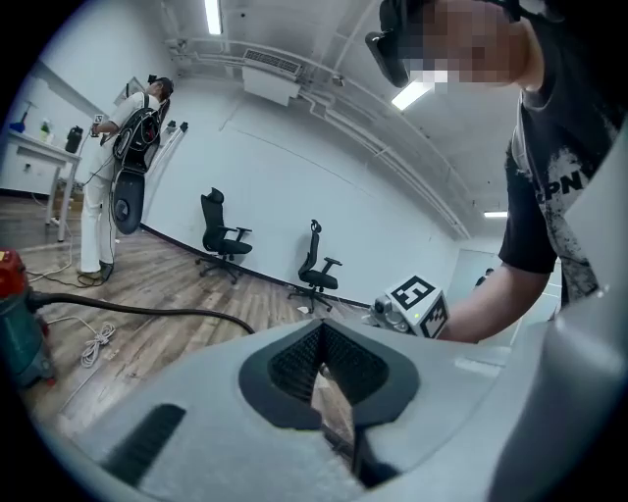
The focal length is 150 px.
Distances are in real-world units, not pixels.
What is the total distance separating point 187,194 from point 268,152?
57.60 inches

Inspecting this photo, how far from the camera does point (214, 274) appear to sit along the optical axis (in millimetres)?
1672

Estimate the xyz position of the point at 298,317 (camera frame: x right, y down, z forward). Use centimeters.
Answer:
(-23.3, 78.3, 157.0)

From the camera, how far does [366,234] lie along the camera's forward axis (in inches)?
108.41

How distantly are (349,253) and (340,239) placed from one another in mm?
325

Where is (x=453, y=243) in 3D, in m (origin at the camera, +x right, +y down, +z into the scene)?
(4.305, -0.135, 3.797)

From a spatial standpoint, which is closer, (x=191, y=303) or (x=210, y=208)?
(x=191, y=303)

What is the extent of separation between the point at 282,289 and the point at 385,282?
84.98 inches

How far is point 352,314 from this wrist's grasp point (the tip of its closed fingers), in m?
2.487

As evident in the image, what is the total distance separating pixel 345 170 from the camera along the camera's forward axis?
8.263 feet

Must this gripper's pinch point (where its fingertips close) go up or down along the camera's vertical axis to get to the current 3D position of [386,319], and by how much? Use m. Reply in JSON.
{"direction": "down", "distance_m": 0.056}

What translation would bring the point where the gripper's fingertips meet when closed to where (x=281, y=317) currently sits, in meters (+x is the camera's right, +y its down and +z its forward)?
(-0.404, 0.665, 1.314)

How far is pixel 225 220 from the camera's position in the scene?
2037 mm

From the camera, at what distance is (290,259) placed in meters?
2.398

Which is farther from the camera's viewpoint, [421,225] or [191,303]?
[421,225]

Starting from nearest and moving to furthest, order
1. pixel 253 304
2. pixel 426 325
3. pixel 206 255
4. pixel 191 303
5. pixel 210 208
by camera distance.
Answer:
pixel 426 325 → pixel 191 303 → pixel 253 304 → pixel 210 208 → pixel 206 255

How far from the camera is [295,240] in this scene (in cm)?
238.8

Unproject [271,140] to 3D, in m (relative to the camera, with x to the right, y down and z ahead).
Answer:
(-0.802, -1.789, 2.088)

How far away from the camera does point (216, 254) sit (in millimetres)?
2051

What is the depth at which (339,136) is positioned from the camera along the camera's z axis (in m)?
2.407

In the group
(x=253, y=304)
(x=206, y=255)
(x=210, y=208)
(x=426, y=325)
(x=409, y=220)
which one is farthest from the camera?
(x=409, y=220)

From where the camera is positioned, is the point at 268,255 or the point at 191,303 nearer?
the point at 191,303

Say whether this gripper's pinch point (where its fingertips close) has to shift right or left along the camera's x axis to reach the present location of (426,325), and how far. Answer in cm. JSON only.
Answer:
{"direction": "right", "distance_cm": 14.0}

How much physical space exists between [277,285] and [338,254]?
1.172m

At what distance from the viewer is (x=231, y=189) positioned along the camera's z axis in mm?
2013

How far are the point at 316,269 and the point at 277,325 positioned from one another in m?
1.373

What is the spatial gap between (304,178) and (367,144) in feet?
4.021
